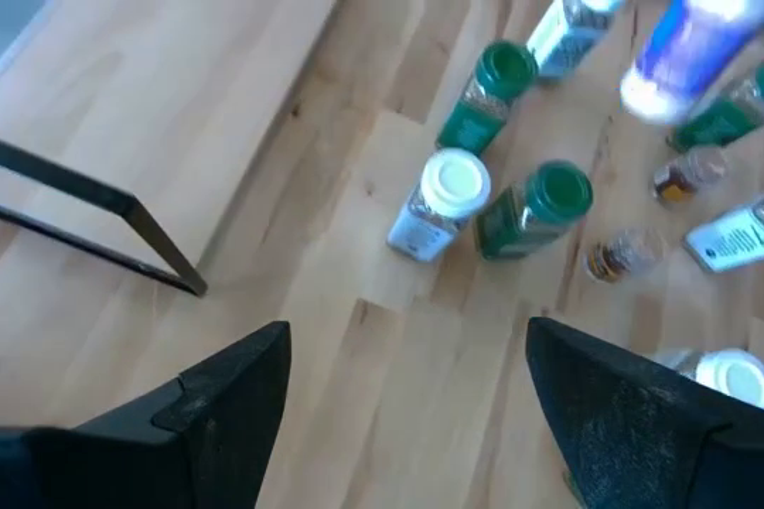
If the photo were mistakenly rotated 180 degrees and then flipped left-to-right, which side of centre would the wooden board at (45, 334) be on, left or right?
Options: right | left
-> left
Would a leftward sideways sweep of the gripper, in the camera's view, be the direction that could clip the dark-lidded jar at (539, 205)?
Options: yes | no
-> no
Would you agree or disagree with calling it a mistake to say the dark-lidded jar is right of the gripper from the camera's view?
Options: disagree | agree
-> disagree
